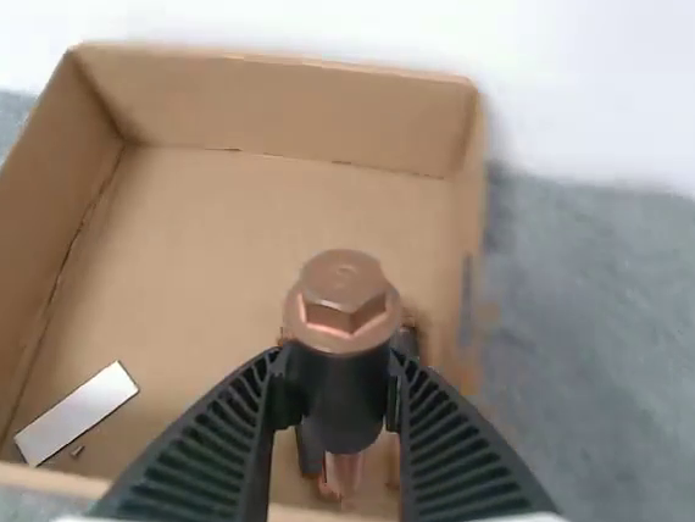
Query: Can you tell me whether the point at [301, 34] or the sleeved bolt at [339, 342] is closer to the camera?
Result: The sleeved bolt at [339, 342] is the nearer one.
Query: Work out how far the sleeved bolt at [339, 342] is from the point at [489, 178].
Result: Close to 0.238 meters.
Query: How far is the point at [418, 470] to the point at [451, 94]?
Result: Around 0.211 meters.
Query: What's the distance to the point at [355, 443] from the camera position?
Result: 0.123 meters from the camera.
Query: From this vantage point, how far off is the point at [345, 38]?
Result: Its depth is about 0.277 meters.
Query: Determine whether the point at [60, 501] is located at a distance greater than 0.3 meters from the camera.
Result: No.
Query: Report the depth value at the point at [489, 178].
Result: It's 0.317 meters away.
